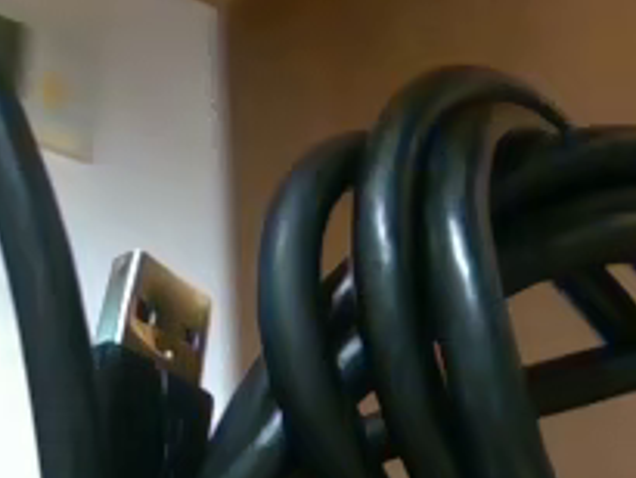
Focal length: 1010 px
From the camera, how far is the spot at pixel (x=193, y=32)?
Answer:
0.958m
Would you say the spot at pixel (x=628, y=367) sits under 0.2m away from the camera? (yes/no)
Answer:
yes
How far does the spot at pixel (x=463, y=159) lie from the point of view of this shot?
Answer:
0.098m
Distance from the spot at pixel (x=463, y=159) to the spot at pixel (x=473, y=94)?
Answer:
0.012m
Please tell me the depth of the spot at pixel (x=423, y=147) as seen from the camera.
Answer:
0.100m
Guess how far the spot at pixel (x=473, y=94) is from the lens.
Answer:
0.107m
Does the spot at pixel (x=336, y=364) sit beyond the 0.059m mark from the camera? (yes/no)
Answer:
yes
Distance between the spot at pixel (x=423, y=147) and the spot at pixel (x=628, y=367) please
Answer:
0.035m
